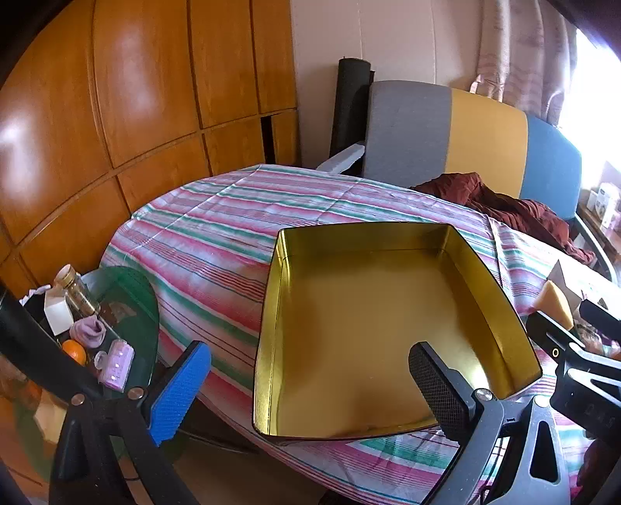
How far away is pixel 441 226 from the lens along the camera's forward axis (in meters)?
0.331

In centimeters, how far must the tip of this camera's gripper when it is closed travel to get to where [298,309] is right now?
16.5

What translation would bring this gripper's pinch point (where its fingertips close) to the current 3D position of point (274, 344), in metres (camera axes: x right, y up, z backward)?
(-0.038, -0.045, -0.122)

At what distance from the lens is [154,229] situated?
48.7 centimetres

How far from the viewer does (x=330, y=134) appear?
128.1cm

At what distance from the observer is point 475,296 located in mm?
275

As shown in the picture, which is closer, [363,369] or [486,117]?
[363,369]

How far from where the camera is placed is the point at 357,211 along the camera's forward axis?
47.0cm

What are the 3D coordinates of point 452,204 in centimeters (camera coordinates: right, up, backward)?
(35.4, 16.8, -49.5)

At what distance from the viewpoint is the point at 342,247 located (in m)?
0.365

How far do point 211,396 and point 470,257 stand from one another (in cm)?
37.2

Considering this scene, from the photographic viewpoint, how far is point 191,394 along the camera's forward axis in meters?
0.084

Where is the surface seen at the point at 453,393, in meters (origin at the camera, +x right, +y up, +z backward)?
(0.051, -0.042, -0.064)

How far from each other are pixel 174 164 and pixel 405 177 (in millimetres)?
953

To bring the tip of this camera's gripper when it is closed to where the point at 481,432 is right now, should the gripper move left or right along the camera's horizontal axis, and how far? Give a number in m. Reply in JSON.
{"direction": "right", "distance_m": 0.051}

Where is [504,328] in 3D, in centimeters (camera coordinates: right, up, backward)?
(23.4, -6.7, -20.9)

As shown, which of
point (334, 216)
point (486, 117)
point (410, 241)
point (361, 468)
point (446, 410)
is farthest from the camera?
point (486, 117)

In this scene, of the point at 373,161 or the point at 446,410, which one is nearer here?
the point at 446,410

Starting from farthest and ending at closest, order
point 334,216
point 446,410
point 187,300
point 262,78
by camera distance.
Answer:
point 262,78 → point 334,216 → point 187,300 → point 446,410

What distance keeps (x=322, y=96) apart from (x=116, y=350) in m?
1.495

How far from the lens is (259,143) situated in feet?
3.438

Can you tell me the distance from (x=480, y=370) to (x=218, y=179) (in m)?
0.808

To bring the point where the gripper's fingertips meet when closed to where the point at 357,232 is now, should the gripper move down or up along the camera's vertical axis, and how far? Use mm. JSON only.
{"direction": "up", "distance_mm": 94}

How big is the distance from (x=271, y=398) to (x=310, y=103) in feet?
4.971

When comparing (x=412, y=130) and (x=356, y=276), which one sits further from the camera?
(x=412, y=130)

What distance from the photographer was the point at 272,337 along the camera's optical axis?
0.248 metres

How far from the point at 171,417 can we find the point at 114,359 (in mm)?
248
